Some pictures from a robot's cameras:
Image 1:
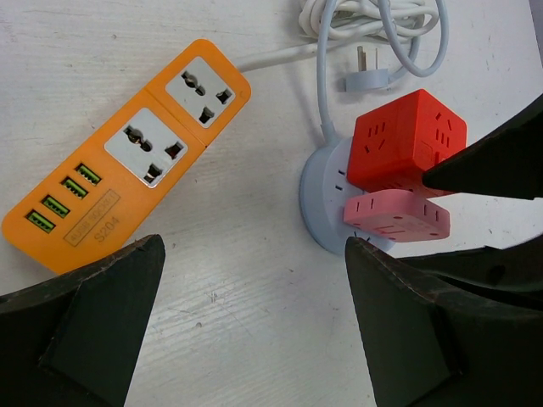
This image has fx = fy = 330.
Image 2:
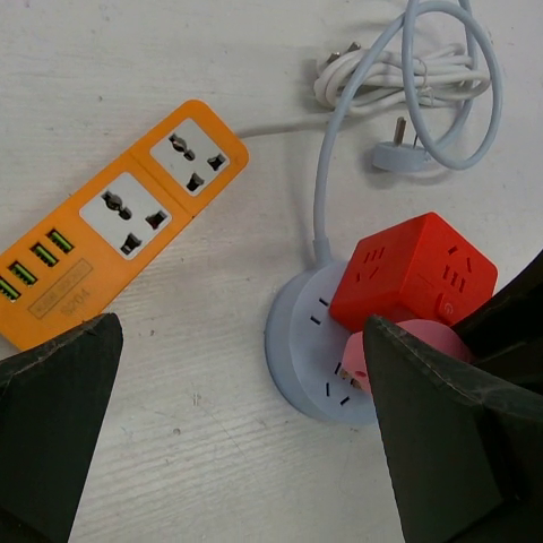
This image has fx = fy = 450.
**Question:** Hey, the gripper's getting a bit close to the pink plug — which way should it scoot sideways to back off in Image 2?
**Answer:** Left.

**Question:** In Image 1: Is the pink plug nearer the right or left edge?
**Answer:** Right.

